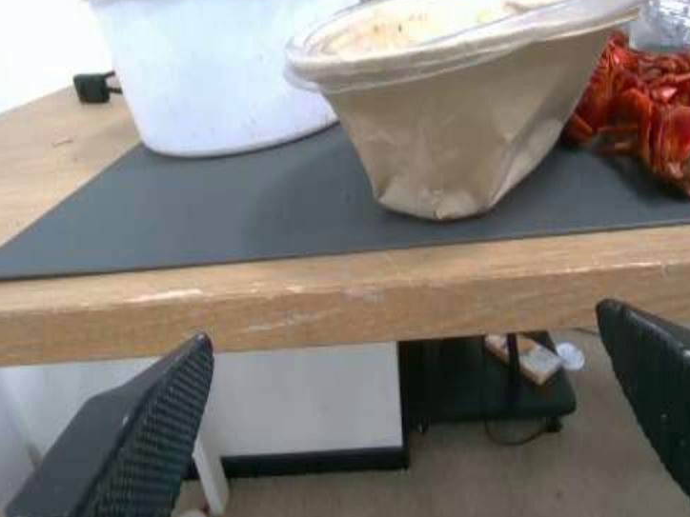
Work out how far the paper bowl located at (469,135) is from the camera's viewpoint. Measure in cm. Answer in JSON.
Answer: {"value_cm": 18.2}
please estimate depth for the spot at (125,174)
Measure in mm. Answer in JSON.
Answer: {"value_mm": 343}
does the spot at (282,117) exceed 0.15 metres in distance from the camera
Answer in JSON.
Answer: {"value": true}
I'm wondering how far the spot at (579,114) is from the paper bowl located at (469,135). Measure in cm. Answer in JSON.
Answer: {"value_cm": 12.4}
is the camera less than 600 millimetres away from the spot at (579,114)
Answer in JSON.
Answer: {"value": true}
